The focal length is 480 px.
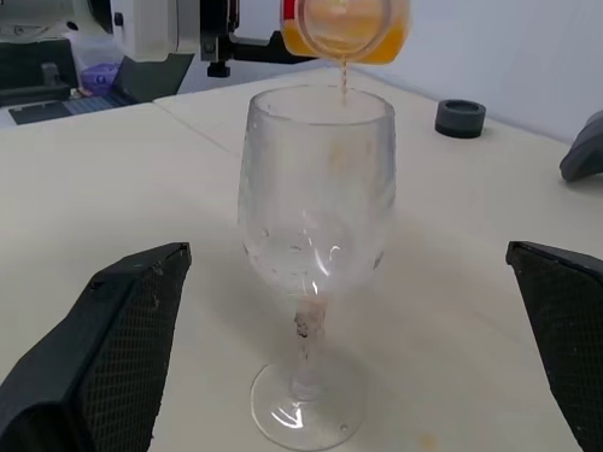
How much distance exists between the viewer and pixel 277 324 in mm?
329

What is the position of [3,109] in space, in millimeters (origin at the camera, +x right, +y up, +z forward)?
(-699, 274, 1092)

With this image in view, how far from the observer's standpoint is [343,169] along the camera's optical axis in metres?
0.18

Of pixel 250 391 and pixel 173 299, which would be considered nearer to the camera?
pixel 173 299

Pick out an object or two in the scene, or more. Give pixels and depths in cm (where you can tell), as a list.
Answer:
- small black ring (461, 116)
- orange drink (374, 34): 20.3 cm
- glass bowl (314, 195)

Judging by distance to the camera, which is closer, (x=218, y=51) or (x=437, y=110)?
(x=218, y=51)

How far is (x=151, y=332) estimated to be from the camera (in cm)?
8.0

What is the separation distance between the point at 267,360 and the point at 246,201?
13.9 cm

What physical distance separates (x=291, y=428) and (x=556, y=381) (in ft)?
0.67

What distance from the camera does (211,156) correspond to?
22.17 inches

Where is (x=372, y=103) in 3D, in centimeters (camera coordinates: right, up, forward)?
(3.0, 5.2, 20.0)

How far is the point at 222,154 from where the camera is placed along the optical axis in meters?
0.57

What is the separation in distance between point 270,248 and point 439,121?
529mm

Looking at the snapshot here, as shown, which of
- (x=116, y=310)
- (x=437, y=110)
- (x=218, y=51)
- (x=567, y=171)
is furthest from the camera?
(x=437, y=110)

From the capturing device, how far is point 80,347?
6.2 centimetres

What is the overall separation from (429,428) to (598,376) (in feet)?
0.71

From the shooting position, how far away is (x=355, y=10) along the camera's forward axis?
0.653 feet

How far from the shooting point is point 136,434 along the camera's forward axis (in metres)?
0.07
